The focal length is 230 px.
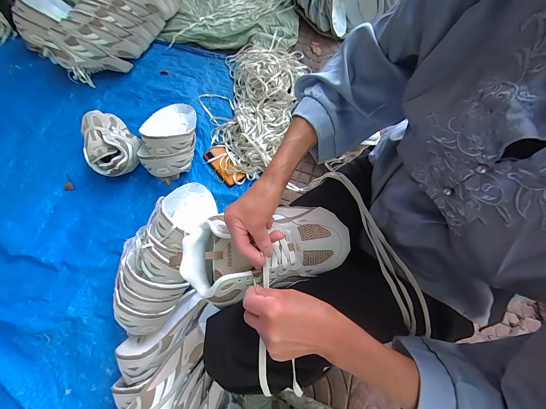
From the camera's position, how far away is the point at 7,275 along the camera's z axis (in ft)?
2.22

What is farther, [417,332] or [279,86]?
[279,86]

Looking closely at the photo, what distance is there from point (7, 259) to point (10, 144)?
425 mm

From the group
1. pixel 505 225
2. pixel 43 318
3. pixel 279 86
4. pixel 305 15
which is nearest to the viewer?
pixel 505 225

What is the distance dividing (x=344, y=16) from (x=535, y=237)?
1.27 meters

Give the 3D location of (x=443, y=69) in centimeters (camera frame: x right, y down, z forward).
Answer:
(16.9, -13.4, 23.2)

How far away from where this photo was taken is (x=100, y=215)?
29.69 inches

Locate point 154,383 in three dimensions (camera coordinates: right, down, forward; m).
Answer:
(-0.233, 0.352, 0.460)

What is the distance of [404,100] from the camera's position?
0.27m

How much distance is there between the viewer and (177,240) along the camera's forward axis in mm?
560

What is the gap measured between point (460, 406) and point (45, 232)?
3.252 ft

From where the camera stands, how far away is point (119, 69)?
907 millimetres

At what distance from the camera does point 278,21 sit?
1070mm

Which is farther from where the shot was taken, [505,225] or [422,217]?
[422,217]

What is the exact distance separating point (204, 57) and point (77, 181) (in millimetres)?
682

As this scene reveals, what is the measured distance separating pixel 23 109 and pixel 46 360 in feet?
2.87

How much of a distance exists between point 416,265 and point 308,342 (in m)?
0.21

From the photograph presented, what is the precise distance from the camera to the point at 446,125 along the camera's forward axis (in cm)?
21.8

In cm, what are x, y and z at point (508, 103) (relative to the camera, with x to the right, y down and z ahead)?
(17.0, -7.3, 16.9)

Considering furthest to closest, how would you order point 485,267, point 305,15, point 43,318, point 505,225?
point 305,15 > point 43,318 > point 485,267 > point 505,225

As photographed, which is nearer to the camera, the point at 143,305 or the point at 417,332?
the point at 417,332

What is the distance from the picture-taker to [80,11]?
2.600 feet

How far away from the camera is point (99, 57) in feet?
2.78
